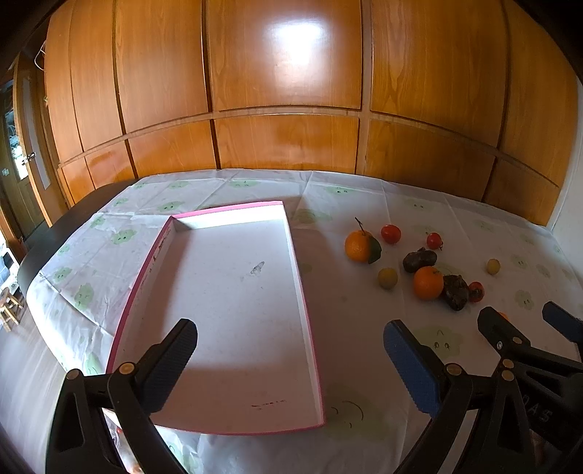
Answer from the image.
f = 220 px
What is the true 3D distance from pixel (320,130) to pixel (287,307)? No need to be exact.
About 42 centimeters
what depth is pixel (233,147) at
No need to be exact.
About 53 centimeters
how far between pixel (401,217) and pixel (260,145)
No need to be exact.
About 37 centimeters
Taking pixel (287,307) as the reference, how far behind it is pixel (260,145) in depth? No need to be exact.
About 29 centimeters
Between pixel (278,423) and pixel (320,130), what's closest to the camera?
Pixel (278,423)
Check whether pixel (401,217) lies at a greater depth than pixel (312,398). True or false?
True
